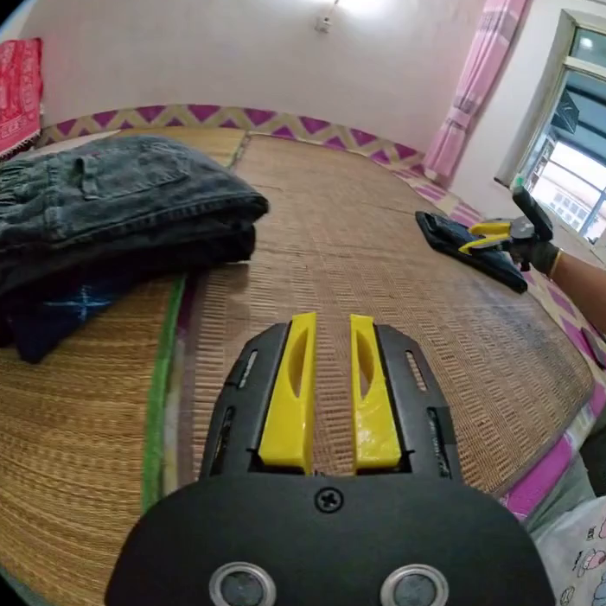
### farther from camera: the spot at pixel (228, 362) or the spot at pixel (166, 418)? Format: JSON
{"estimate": "spot at pixel (228, 362)"}

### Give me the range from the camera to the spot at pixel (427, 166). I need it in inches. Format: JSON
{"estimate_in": 77.4}

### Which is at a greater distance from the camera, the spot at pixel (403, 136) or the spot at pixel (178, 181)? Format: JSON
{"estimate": "spot at pixel (403, 136)"}

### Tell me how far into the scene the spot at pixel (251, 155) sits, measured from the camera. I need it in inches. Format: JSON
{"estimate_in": 46.1}

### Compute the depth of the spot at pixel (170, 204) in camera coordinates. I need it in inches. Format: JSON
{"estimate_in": 11.6}

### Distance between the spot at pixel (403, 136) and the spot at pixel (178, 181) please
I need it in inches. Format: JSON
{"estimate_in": 100.6}

